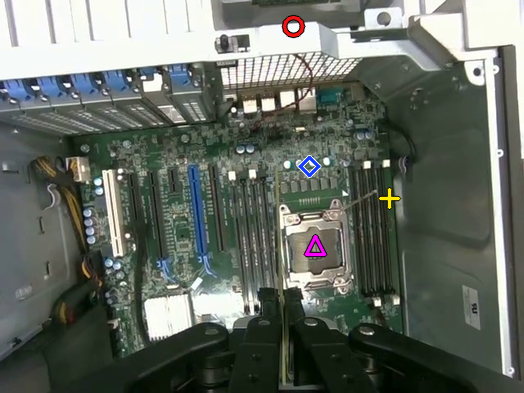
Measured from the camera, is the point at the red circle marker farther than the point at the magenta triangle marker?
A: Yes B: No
B
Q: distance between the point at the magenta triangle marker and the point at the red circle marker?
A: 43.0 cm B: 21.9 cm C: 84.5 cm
B
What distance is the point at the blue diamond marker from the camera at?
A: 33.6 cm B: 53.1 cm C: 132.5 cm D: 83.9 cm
A
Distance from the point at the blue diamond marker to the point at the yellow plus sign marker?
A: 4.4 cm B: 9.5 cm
B
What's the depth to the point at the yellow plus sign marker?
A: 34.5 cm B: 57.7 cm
A
